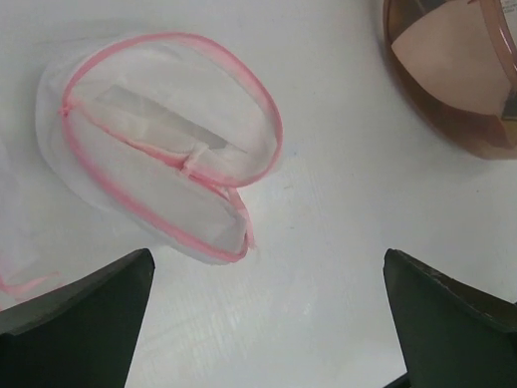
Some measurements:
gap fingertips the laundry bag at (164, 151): 24.5 centimetres
